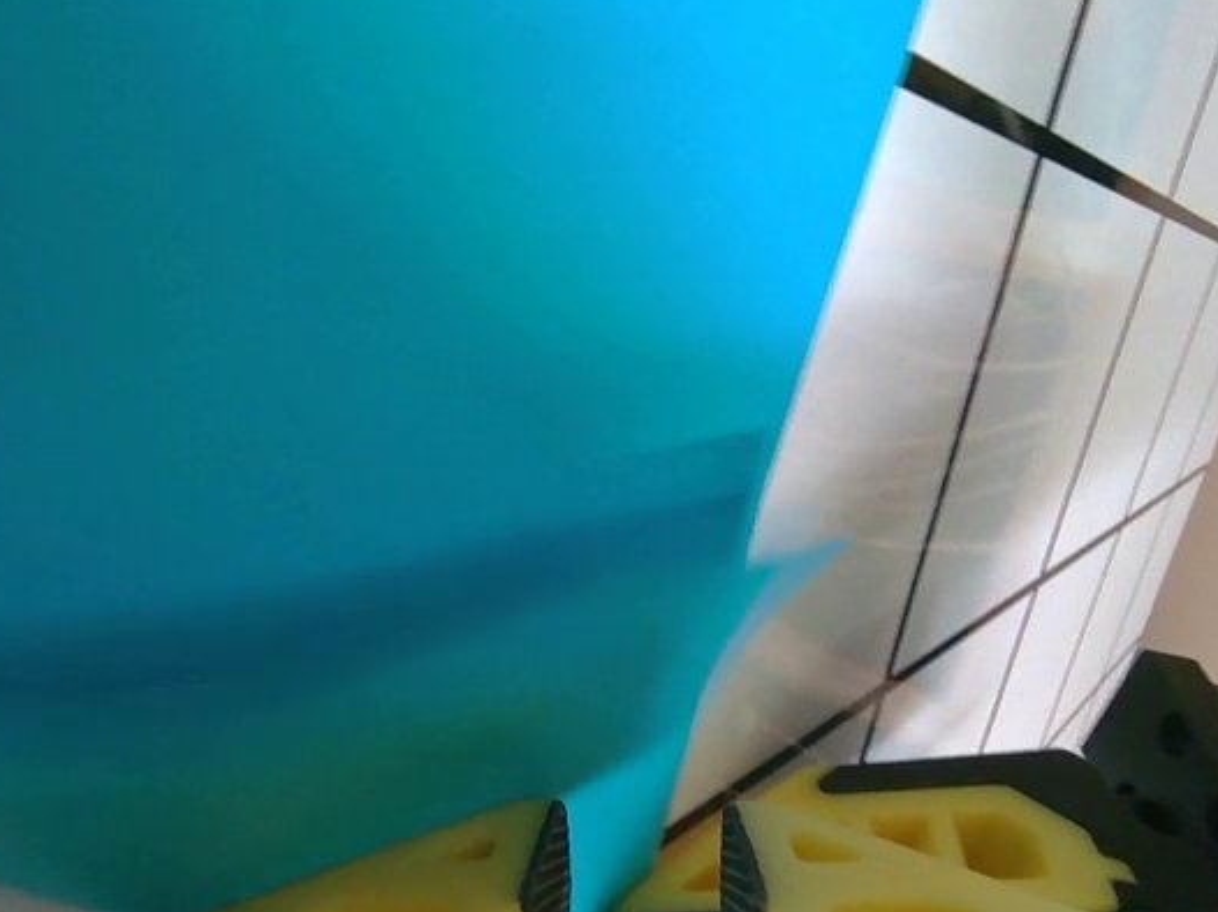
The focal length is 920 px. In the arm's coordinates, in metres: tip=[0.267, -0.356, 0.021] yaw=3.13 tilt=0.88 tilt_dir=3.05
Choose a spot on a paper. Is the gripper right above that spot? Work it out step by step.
Paper: at (357, 366)
Where the gripper would land: (559, 787)
Gap right in the picture ≈ -0.017 m
Gap up in the picture ≈ 0.053 m
Picture right, in the arm's axes = (cos(yaw), sin(yaw)) = (cos(3.13), sin(3.13)) = (-1.000, 0.012)
Picture up, in the arm's axes = (-sin(yaw), cos(yaw)) = (-0.012, -1.000)
Move = gap right × picture right + gap up × picture up = -0.017 × (-1.000, 0.012) + 0.053 × (-0.012, -1.000) = (0.016, -0.053) m
Target = tip + move = (0.267, -0.356) + (0.016, -0.053) = (0.283, -0.409) m
Length of the move = √(0.016² + (-0.053)²) = 0.055 m
Lined up (within 0.02 m)? 0.055 ≥ 0.02, so no
